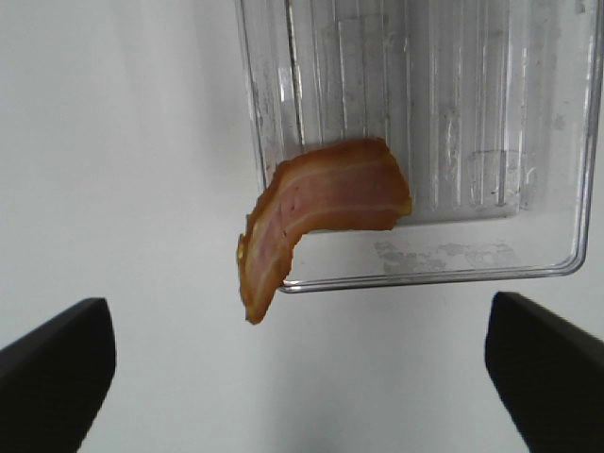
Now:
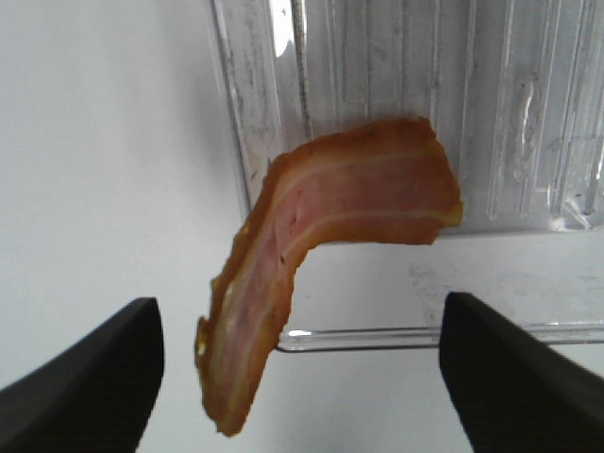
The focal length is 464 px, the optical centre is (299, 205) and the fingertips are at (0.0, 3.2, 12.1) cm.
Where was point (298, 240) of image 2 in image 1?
[296, 223]
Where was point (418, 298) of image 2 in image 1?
[380, 260]
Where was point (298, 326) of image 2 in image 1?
[295, 278]
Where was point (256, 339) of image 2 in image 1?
[269, 273]
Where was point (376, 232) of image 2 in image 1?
[352, 221]
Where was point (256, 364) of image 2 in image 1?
[269, 289]
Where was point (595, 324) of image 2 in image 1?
[499, 268]
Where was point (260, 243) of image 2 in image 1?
[273, 210]
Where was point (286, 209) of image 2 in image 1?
[287, 198]
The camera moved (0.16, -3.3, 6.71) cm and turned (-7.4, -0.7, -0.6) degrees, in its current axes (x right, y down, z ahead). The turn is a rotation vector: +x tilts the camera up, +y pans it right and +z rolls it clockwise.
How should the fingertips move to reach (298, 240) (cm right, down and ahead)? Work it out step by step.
Match in image 1: (296, 223)
Lens distortion: small
Without the rotation = (296, 223) rotated by (7.4, 0.7, 0.6) degrees = (302, 163)
Parallax in y = 163 − 240 = -77 px
Pixels from centre = 163 − 205 = -42 px
Depth = (focal length × move down − pixels from centre × move ahead) / parallax = (464 × (-3.3) − (-42) × 6.71) / (-77) = (-1531.2 − (-281.82)) / (-77) = -1249.38 / (-77) = 16.2 cm
Right of the camera = (x − centre x) × depth / focal length = (298 − 299) × 16.2 / 464 = 0.0 cm
Down from the camera = (y − centre y) × depth / focal length = (240 − 205) × 16.2 / 464 = 1.2 cm
From the fingertips = (right, down, depth) − fingertips = (0.0, 1.2, 16.2) − (0.0, 3.2, 12.1) = (0.0, -2.0, 4.1) cm
Is that point where the fingertips would close? no
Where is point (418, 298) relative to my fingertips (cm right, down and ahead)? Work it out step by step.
Match in image 1: (380, 260)
Lens distortion: small
Without the rotation = (380, 260) rotated by (7.4, 0.7, 0.6) degrees = (385, 201)
Parallax in y = 201 − 298 = -97 px
Pixels from centre = 201 − 205 = -4 px
Depth = (focal length × move down − pixels from centre × move ahead) / parallax = (464 × (-3.3) − (-4) × 6.71) / (-97) = (-1531.2 − (-26.84)) / (-97) = -1504.36 / (-97) = 15.5 cm
Right of the camera = (x − centre x) × depth / focal length = (418 − 299) × 15.5 / 464 = 4.0 cm
Down from the camera = (y − centre y) × depth / focal length = (298 − 205) × 15.5 / 464 = 3.1 cm
From the fingertips = (right, down, depth) − fingertips = (4.0, 3.1, 15.5) − (0.0, 3.2, 12.1) = (4.0, -0.1, 3.4) cm
Is that point where the fingertips would close? no
